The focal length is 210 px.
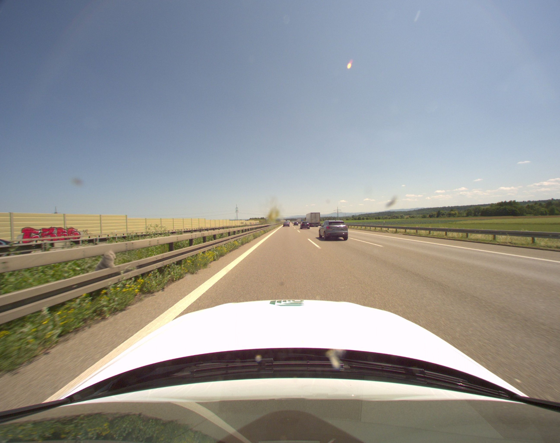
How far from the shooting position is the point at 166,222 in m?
48.6

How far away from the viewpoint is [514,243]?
11628 mm

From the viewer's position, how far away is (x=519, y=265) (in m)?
6.89

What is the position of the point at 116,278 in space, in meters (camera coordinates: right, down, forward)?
(-3.16, 1.07, 3.94)

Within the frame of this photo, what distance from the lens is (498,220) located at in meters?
73.4

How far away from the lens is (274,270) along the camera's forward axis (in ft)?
21.7

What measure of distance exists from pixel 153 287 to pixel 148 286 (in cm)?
11

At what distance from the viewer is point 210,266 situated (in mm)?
7326

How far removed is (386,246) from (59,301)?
1299cm

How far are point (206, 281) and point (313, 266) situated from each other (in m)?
3.43

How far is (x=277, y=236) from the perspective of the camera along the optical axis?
71.0 feet

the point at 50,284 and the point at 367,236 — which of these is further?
the point at 367,236

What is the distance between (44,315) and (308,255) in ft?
26.4

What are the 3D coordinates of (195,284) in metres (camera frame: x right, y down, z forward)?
(-2.19, 1.57, 5.22)

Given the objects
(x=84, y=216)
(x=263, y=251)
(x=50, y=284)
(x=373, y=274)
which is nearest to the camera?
(x=50, y=284)

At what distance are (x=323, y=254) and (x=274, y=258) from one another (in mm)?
2465

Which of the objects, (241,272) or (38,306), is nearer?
(38,306)

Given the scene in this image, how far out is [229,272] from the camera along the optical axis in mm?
6437

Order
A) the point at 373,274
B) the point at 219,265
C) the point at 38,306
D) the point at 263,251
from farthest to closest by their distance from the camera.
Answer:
the point at 263,251 > the point at 219,265 > the point at 373,274 > the point at 38,306

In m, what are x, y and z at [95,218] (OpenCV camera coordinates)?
(-27.55, -0.30, 30.70)

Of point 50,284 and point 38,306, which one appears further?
point 50,284

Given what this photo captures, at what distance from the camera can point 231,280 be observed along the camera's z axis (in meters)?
5.59

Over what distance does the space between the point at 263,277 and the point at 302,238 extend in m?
12.9
